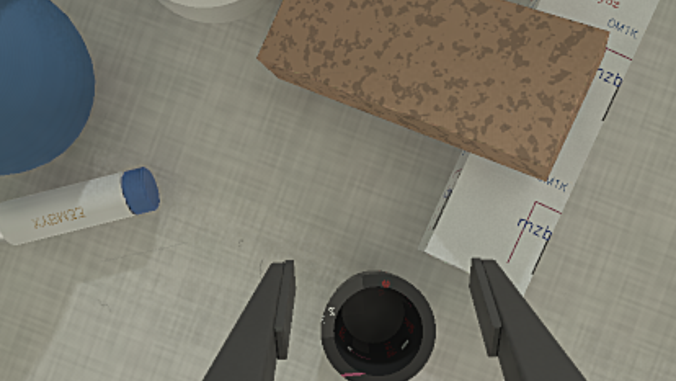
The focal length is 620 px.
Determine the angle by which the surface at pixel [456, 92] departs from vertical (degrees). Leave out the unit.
72
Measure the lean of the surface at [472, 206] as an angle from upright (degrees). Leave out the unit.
90
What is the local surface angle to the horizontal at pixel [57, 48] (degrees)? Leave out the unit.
67
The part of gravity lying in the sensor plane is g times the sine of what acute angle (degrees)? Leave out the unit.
4
